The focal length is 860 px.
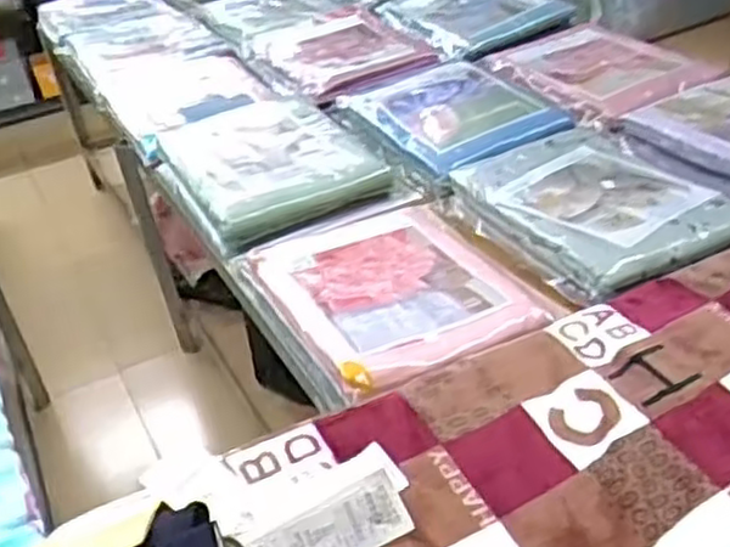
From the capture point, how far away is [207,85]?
1890mm

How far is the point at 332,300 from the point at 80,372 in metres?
1.13

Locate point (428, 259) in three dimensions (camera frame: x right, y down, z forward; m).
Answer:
(0.085, -0.018, 1.141)

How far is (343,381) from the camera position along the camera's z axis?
948 millimetres

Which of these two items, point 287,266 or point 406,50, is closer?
point 287,266

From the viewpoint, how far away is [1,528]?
81.0 centimetres

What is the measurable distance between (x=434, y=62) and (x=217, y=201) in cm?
64.4

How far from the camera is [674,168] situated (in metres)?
1.41

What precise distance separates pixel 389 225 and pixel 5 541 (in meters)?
0.66

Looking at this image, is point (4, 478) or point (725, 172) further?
point (725, 172)

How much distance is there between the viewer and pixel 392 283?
42.97 inches

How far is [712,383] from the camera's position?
2.309 feet

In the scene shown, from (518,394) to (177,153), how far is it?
0.96m

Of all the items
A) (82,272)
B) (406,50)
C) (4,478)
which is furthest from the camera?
(82,272)

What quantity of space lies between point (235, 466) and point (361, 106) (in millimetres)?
1110

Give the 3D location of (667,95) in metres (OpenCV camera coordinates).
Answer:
(0.545, -0.322, 1.540)

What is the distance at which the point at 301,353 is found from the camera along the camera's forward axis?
103.0cm

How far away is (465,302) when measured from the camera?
1.04m

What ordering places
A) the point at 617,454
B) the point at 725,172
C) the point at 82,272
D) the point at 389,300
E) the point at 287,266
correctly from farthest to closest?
the point at 82,272 > the point at 725,172 > the point at 287,266 > the point at 389,300 > the point at 617,454

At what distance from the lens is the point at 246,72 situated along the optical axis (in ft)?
6.29

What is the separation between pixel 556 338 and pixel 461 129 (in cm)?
78.3

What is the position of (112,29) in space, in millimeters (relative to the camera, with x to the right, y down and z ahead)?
(-657, -636, 2299)

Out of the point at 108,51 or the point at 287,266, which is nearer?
the point at 287,266
